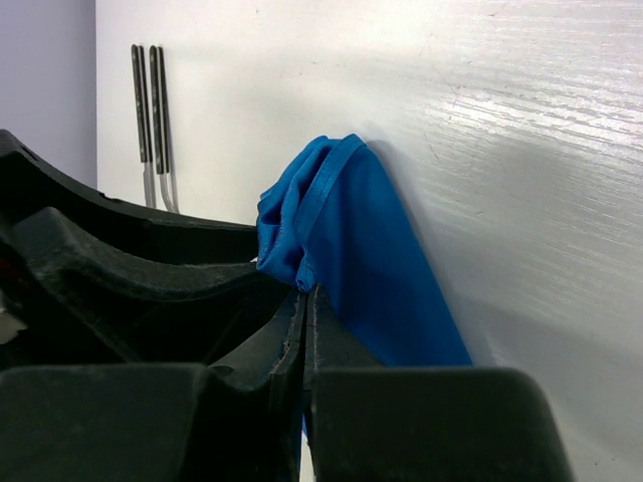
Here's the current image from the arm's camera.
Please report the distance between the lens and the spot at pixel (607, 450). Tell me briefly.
Measured from the camera, the spot at pixel (607, 450) is 125 mm away.

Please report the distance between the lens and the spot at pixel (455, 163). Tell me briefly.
Measured from the camera, the spot at pixel (455, 163) is 155 mm away.

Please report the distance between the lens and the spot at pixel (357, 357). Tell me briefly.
Measured from the camera, the spot at pixel (357, 357) is 81 mm away.

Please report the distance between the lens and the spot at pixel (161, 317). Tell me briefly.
Measured from the camera, the spot at pixel (161, 317) is 134 mm away.

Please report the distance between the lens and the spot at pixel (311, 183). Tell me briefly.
Measured from the camera, the spot at pixel (311, 183) is 155 mm away.

